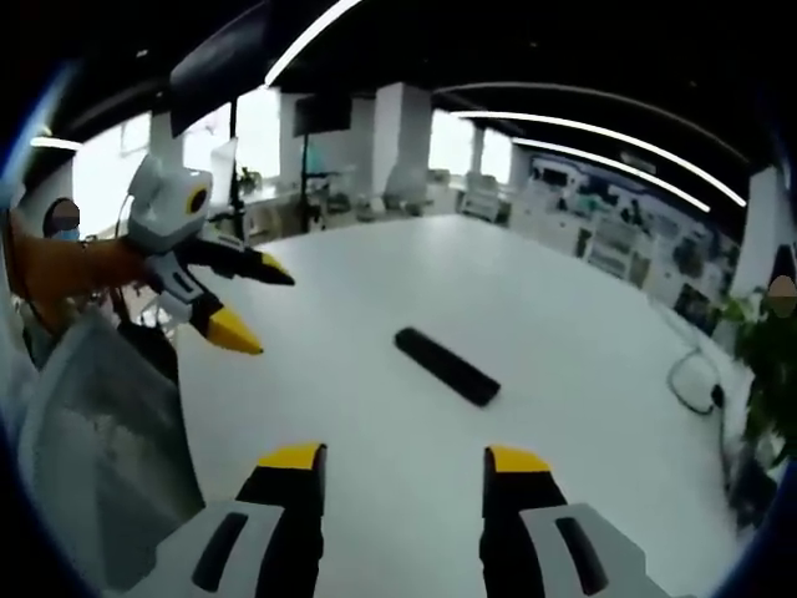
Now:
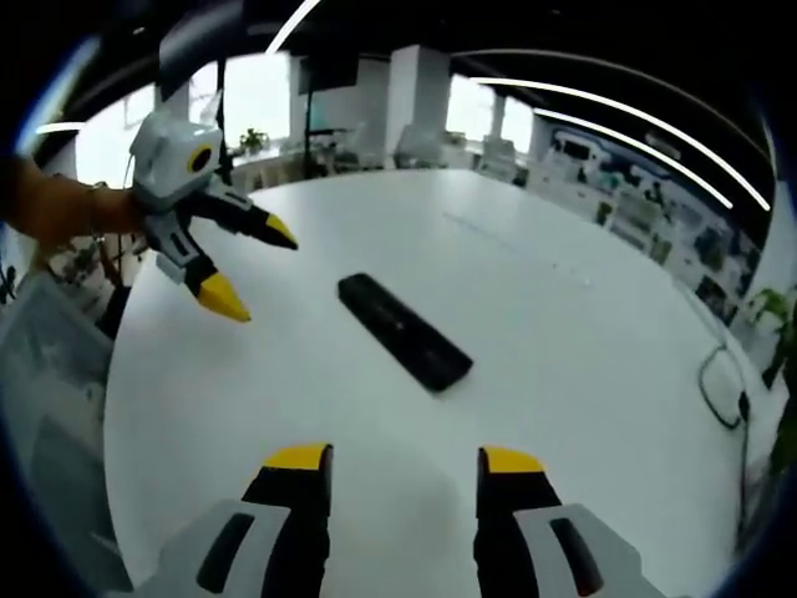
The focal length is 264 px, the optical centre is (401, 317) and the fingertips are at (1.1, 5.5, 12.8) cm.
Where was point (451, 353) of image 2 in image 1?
[475, 376]
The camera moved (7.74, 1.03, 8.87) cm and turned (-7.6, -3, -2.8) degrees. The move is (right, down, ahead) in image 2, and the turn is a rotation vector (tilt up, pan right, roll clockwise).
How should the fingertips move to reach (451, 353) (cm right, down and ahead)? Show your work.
Match in image 1: (475, 376)
Lens distortion: too large to triangulate
Depth ≈ 19.7 cm
Right of the camera = (x - centre x) * depth / focal length = (451 - 401) * 19.7 / 264 = 3.7 cm
Down from the camera = (y - centre y) * depth / focal length = (353 - 317) * 19.7 / 264 = 2.7 cm
Offset = (right, down, depth) - fingertips = (3.7, 2.7, 19.7) - (1.1, 5.5, 12.8) = (2.6, -2.8, 6.9) cm
Between the fingers? no
